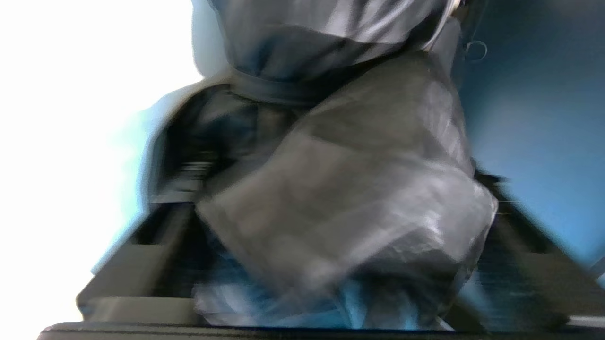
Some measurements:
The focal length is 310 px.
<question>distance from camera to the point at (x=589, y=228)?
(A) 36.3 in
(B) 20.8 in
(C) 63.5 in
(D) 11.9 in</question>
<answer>D</answer>
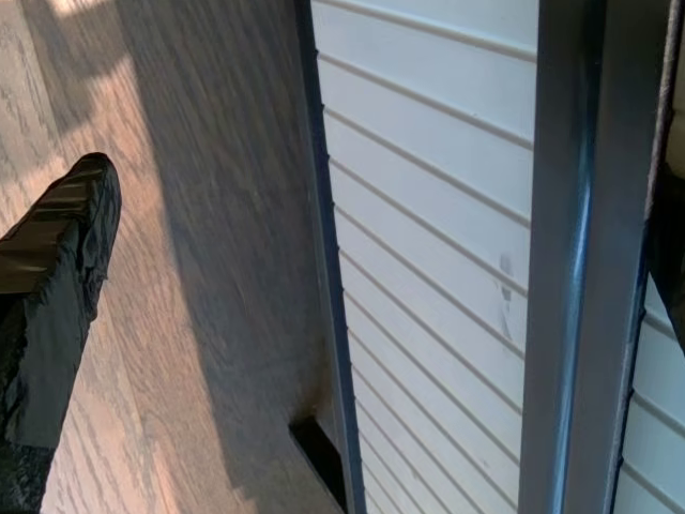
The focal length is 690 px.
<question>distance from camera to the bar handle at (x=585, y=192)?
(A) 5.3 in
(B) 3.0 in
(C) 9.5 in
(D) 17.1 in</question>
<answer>A</answer>
